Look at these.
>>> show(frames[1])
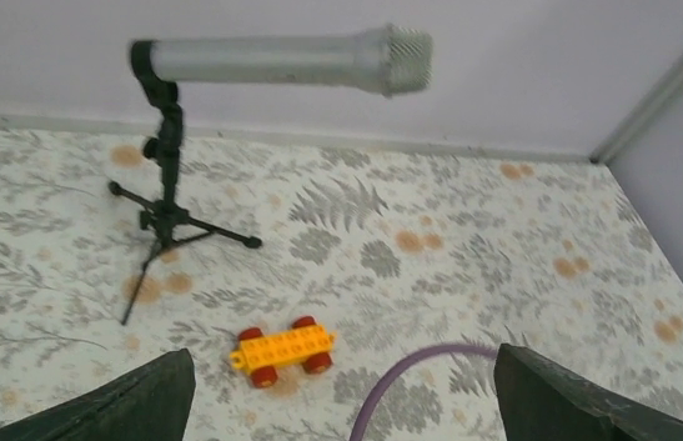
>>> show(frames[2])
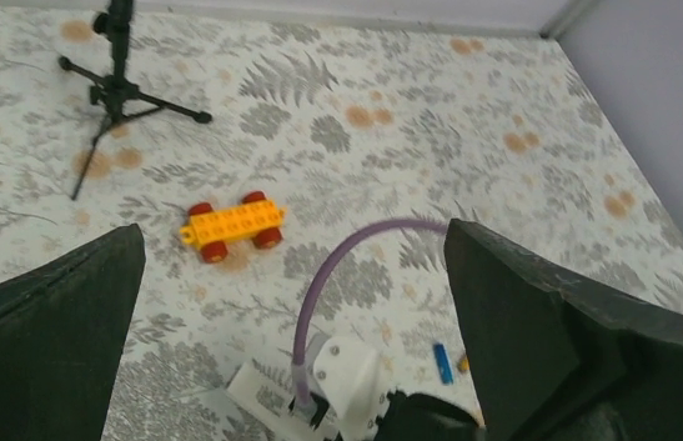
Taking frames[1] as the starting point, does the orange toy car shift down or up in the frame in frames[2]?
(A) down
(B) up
B
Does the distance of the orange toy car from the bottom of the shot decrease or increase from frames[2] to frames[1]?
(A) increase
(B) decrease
B
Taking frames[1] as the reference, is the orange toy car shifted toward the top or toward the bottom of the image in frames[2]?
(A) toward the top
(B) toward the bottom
A
